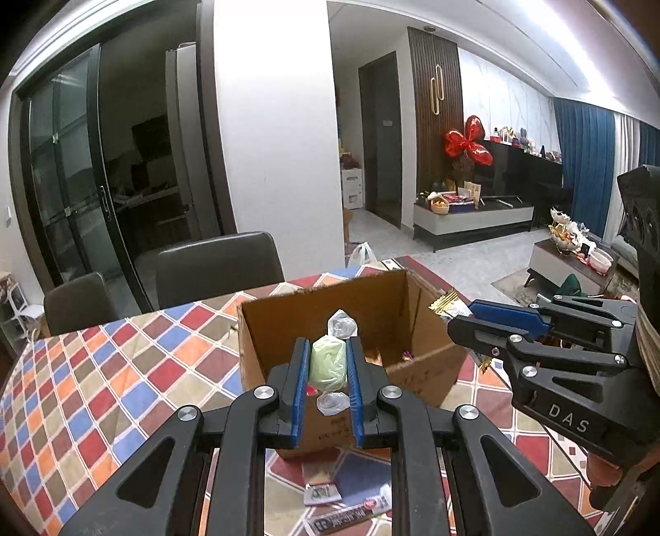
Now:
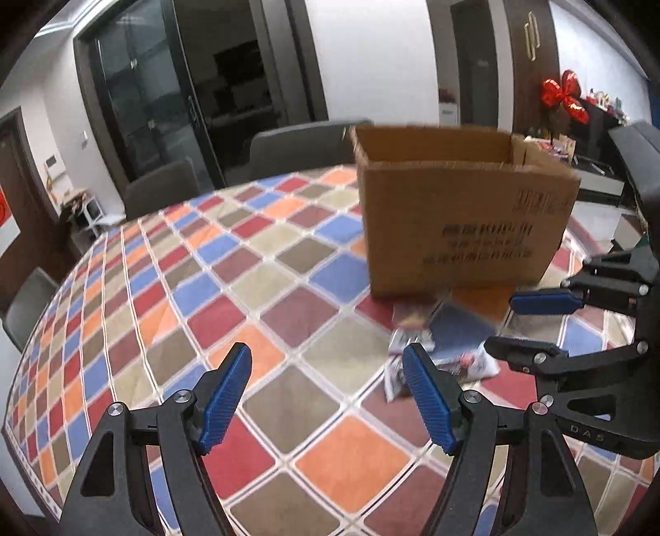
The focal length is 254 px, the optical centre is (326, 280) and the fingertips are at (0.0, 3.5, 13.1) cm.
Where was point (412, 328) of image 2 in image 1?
[320, 484]
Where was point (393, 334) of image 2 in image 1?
[305, 489]
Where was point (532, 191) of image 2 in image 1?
[417, 374]
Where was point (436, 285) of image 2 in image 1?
[336, 444]
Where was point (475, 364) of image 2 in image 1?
[378, 505]
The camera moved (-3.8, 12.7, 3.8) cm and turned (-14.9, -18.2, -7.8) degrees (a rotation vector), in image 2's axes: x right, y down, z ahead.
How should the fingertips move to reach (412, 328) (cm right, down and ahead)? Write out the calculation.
In image 1: (320, 484)
Lens distortion: too large to triangulate
Depth by eye ~ 23.0 cm
Right of the camera ~ 8.2 cm
Down from the camera ~ 4.6 cm
From the fingertips = (right, down, depth) - fingertips = (8.2, 4.6, 23.0) - (0.0, 3.5, 13.1) = (8.2, 1.1, 9.9) cm
Between the fingers? no
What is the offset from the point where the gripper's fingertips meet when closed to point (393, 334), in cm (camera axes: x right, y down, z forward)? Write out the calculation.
In image 1: (305, 489)
Lens distortion: too large to triangulate
Depth by eye ~ 23.2 cm
Right of the camera ~ 6.4 cm
Down from the camera ~ 5.1 cm
From the fingertips = (right, down, depth) - fingertips = (6.4, 5.1, 23.2) - (0.0, 3.5, 13.1) = (6.4, 1.6, 10.1) cm
Between the fingers? no
